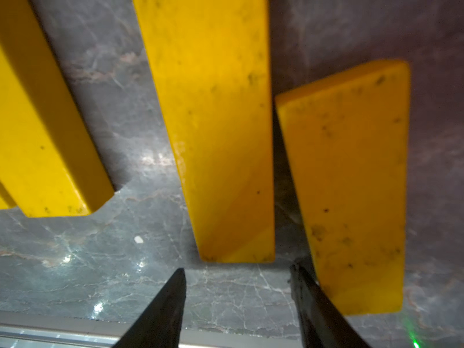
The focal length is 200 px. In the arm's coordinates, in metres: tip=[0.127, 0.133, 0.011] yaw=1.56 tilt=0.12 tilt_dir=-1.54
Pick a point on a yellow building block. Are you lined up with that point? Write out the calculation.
Yellow building block: at (23, 126)
Spot straight below the gripper: (240, 271)
Error right in the picture ≈ -0.065 m
Error up in the picture ≈ 0.072 m
Picture right, in the arm's axes = (cos(yaw), sin(yaw)) = (cos(1.56), sin(1.56)) = (0.011, 1.000)
Picture up, in the arm's axes = (-sin(yaw), cos(yaw)) = (-1.000, 0.011)
Move = error right × picture right + error up × picture up = -0.065 × (0.011, 1.000) + 0.072 × (-1.000, 0.011) = (-0.073, -0.064) m
New position = tip + move = (0.127, 0.133) + (-0.073, -0.064) = (0.054, 0.069) m
Distance to move = √((-0.073)² + (-0.064)²) = 0.097 m
Lined up (within 0.02 m)? 0.097 ≥ 0.02, so no
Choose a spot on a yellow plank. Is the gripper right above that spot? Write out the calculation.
Yellow plank: at (205, 39)
Spot straight below the gripper: (240, 271)
Error right in the picture ≈ -0.007 m
Error up in the picture ≈ 0.093 m
Picture right, in the arm's axes = (cos(yaw), sin(yaw)) = (cos(1.56), sin(1.56)) = (0.011, 1.000)
Picture up, in the arm's axes = (-sin(yaw), cos(yaw)) = (-1.000, 0.011)
Move = error right × picture right + error up × picture up = -0.007 × (0.011, 1.000) + 0.093 × (-1.000, 0.011) = (-0.093, -0.006) m
New position = tip + move = (0.127, 0.133) + (-0.093, -0.006) = (0.034, 0.127) m
Distance to move = √((-0.093)² + (-0.006)²) = 0.093 m
Lined up (within 0.02 m)? 0.093 ≥ 0.02, so no
